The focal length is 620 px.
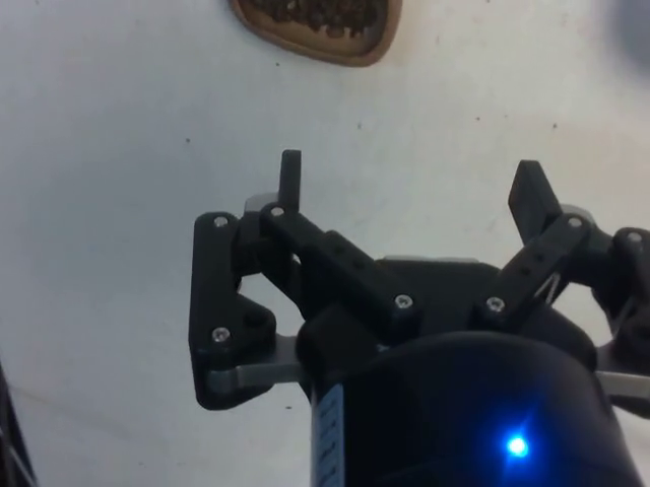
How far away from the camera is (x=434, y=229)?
1.515ft

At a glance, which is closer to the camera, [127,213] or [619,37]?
[619,37]

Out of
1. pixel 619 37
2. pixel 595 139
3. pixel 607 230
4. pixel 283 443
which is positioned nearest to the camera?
pixel 619 37

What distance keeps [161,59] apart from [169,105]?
0.100ft

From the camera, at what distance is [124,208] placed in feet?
1.511

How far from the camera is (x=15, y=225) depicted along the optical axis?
0.475 m

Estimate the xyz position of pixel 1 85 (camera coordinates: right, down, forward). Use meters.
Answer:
(-0.210, -0.109, 0.402)

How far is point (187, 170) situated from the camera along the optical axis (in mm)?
437

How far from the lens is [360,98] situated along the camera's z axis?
1.306ft

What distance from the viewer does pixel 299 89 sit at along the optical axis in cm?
39.6

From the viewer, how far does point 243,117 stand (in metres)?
0.409

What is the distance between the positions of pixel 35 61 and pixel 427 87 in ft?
0.809

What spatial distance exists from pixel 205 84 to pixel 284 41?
2.42 inches

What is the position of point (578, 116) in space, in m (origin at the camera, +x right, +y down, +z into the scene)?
(0.162, -0.089, 0.401)

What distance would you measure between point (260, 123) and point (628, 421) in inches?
17.71

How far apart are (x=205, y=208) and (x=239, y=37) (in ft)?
0.435

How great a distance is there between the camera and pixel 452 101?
39.7 centimetres

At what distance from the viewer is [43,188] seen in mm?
451

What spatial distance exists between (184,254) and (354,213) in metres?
0.140

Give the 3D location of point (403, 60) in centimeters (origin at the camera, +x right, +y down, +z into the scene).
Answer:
(4.7, -11.9, 38.1)

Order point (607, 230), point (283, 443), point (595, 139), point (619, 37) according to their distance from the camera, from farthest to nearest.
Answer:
point (283, 443) → point (607, 230) → point (595, 139) → point (619, 37)

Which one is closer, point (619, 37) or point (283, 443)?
point (619, 37)

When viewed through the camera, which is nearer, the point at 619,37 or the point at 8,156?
the point at 619,37
